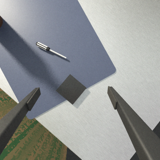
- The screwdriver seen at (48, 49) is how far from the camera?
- The screwdriver seen at (48, 49) sits 0.363 m from the camera.
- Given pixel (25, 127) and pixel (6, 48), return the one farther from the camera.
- For pixel (25, 127) versus pixel (6, 48), the deeper object is pixel (25, 127).
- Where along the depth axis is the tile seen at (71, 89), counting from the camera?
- The tile seen at (71, 89) appears at a camera distance of 0.364 m.
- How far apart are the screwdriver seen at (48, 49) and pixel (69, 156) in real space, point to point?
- The direct distance between the screwdriver seen at (48, 49) and pixel (69, 156) works out to 1.205 m.
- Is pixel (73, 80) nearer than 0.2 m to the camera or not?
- No
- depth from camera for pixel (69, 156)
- The estimated depth of pixel (69, 156) from the camera is 1.131 m.
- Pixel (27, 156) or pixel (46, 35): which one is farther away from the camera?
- Of pixel (27, 156) and pixel (46, 35), the one farther from the camera is pixel (27, 156).
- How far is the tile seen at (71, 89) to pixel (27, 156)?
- Taking depth into account, the tile seen at (71, 89) and pixel (27, 156) are 0.531 m apart.
